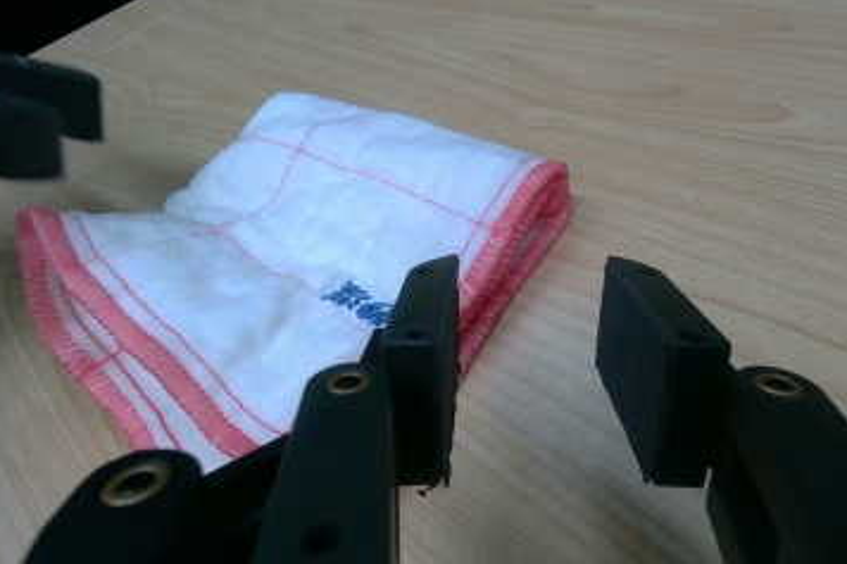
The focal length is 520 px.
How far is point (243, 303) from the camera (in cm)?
15.6
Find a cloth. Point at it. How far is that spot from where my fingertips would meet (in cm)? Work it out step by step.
Where the fingertips would meet: at (520, 308), depth ≈ 11.2 cm
Cloth: at (201, 301), depth ≈ 15.7 cm
Ahead = object depth − fingertip depth = 15.7 − 11.2 = 4.5 cm
Right of the fingertips ≈ -9.4 cm
Down from the fingertips ≈ 0.0 cm
Total distance = √(ahead² + right² + down²) = √(4.5² + (-9.4)² + 0.0²) = 10.4 cm
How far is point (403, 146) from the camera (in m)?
0.180
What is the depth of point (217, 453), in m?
0.125
